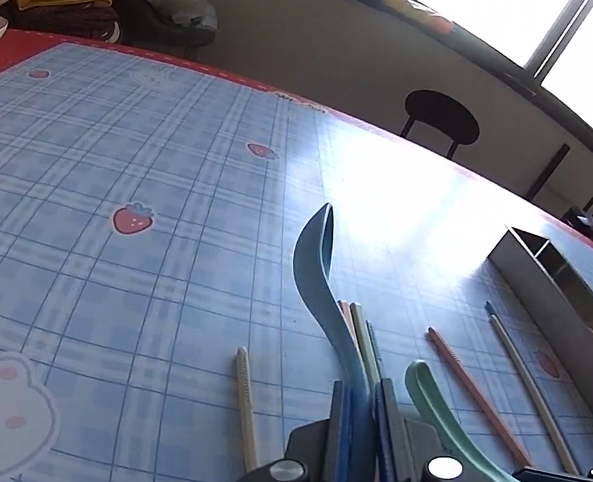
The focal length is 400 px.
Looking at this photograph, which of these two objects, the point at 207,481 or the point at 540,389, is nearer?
the point at 207,481

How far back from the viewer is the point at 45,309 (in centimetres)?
15.4

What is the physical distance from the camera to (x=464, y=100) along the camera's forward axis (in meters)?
1.24

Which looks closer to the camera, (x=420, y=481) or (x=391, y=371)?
(x=420, y=481)

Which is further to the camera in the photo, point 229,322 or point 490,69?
point 490,69

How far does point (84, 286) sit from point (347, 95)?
118.9 cm

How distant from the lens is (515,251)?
1.107 ft

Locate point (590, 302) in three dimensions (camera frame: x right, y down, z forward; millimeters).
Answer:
(301, 55, 323)

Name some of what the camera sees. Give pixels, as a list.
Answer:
- blue spoon (313, 262)

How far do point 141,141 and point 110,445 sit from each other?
23.5cm

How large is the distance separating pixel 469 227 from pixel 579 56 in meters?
1.47

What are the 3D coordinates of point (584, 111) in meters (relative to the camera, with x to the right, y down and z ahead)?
(1.245, -0.642, 1.371)

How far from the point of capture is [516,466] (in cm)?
17.3

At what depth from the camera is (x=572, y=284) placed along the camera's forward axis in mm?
348

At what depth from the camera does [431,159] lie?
555 millimetres

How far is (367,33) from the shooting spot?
1.11 meters

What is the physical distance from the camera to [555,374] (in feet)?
0.84
